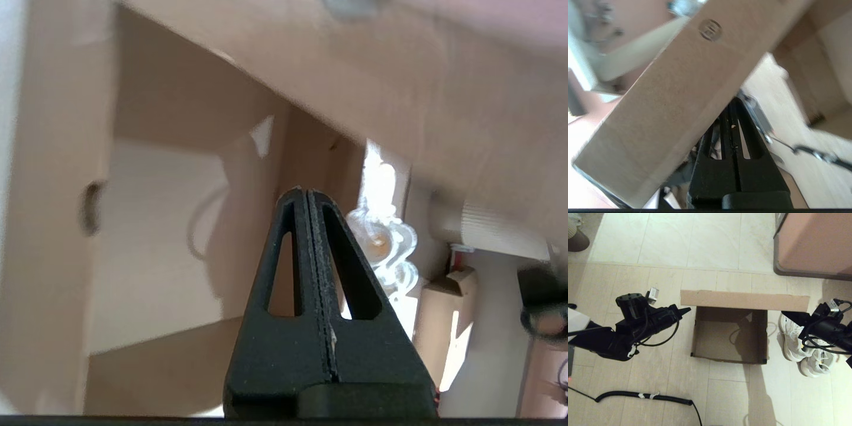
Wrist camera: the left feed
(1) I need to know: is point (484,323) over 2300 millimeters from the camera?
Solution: no
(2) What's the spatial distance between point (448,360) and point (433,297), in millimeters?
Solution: about 154 millimeters
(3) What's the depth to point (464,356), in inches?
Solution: about 41.8 inches
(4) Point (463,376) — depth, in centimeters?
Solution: about 107.6 centimeters
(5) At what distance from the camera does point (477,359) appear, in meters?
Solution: about 1.060 meters
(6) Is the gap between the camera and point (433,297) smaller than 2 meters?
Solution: yes
